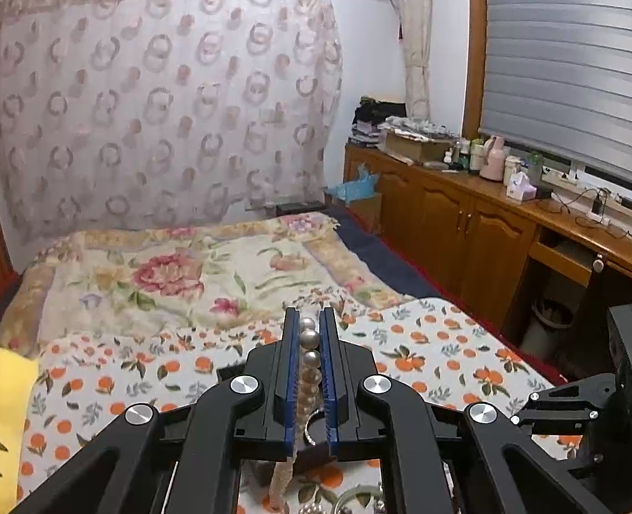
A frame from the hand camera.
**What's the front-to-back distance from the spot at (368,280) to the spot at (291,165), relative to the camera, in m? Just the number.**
1.09

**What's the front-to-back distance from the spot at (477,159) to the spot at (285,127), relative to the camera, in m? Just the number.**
0.36

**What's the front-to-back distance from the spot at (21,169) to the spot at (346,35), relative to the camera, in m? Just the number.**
0.59

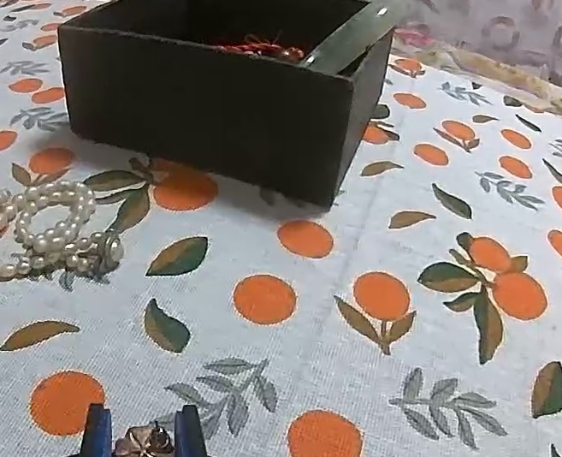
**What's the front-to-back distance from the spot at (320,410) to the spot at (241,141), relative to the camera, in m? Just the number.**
0.07

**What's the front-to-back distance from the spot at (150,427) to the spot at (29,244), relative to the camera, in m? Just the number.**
0.05

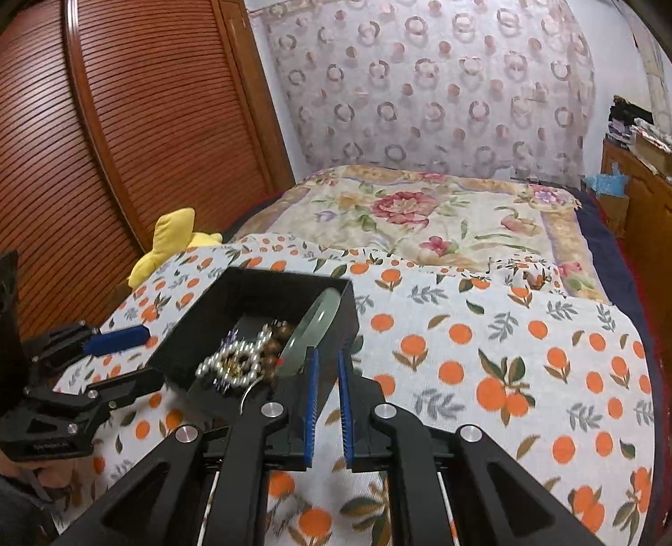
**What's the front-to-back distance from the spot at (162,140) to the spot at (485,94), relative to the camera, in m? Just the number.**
0.58

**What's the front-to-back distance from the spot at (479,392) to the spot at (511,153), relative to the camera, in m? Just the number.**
1.32

